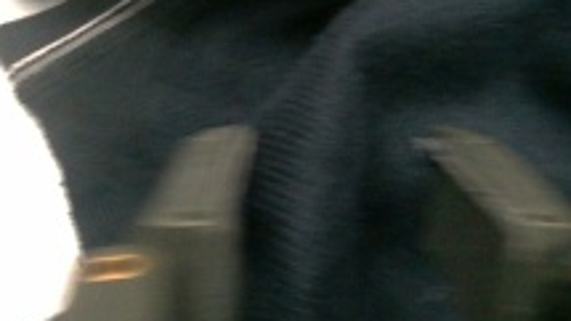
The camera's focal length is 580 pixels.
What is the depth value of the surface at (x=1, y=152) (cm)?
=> 16.1
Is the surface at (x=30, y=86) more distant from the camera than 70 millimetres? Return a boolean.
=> True
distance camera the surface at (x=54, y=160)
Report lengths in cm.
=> 16.1
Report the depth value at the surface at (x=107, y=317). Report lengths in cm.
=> 6.4
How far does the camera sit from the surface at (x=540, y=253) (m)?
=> 0.073
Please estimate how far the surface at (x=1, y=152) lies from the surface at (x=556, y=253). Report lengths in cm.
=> 14.5
